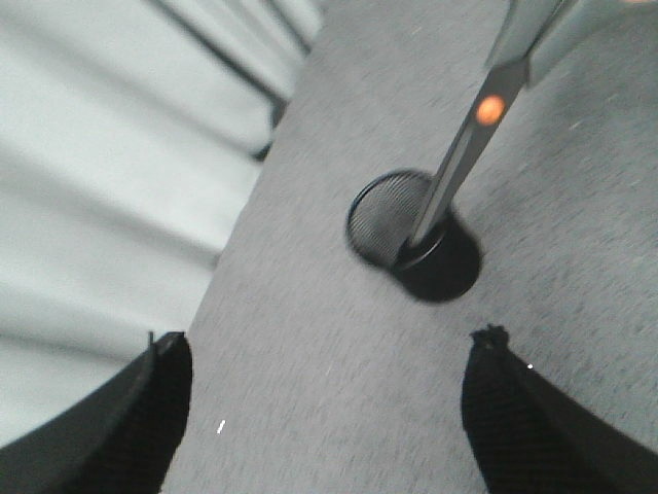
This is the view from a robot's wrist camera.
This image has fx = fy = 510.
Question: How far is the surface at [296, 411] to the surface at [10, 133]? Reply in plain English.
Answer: About 0.340 metres, straight-line.

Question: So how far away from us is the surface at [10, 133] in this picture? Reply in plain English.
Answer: 0.413 metres.

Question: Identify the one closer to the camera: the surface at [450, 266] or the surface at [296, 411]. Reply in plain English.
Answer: the surface at [450, 266]

